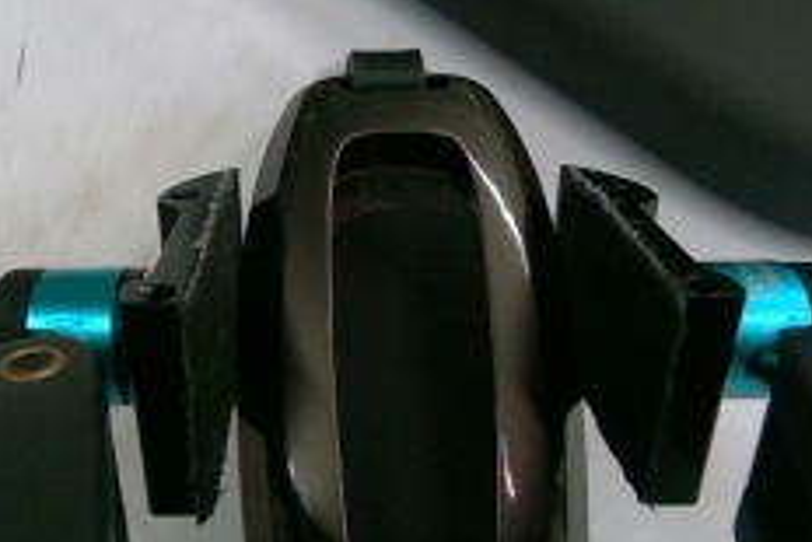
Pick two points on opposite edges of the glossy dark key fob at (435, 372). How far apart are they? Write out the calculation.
True span ≈ 4.1 cm
Edges: (242, 380), (563, 367)
Span in pixels = sqrt((563 - 242)^2 + (380 - 367)^2) = 321 px
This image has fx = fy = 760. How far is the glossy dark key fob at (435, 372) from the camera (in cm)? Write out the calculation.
Depth = focal length * true span / span in pixels = 760 * 4.1 / 321 = 9.7 cm
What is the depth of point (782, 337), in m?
0.076
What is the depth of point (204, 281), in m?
0.083
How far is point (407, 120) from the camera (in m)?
0.102
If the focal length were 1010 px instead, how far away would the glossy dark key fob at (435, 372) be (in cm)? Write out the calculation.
Depth = focal length * true span / span in pixels = 1010 * 4.1 / 321 = 12.9 cm
